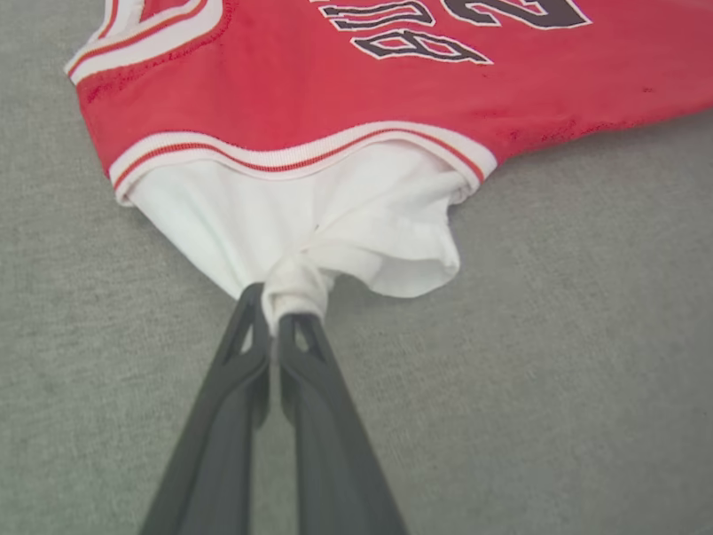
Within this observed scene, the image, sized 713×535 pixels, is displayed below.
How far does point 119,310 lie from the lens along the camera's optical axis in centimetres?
15.0

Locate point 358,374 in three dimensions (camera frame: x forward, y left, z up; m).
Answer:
(0.159, -0.001, -0.039)

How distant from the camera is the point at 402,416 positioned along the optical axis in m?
0.157

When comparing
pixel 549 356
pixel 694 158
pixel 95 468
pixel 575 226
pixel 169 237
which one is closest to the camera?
pixel 95 468

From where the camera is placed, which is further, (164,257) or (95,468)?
(164,257)

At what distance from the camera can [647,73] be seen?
25.5 centimetres

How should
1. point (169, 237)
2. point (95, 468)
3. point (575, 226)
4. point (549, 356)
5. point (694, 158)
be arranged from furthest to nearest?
point (694, 158) → point (575, 226) → point (549, 356) → point (169, 237) → point (95, 468)

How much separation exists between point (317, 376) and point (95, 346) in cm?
11.0

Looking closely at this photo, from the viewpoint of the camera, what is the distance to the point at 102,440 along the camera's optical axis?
132 millimetres

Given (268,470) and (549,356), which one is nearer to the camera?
(268,470)

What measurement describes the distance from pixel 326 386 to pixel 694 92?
284 mm

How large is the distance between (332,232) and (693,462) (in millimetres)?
159

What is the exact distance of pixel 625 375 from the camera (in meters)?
0.182

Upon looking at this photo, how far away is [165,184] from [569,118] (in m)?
0.191

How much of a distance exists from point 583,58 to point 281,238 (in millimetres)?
213

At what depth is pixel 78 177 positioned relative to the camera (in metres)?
0.171

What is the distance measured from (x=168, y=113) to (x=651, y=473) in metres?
0.233

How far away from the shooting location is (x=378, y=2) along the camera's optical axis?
10.19 inches

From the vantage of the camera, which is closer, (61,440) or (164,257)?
(61,440)

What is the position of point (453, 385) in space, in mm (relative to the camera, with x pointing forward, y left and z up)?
(166, -35, -43)

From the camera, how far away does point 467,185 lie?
18.8 cm

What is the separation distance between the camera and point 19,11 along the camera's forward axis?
0.734 feet

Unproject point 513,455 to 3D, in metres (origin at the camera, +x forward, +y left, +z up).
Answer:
(0.159, -0.054, -0.066)
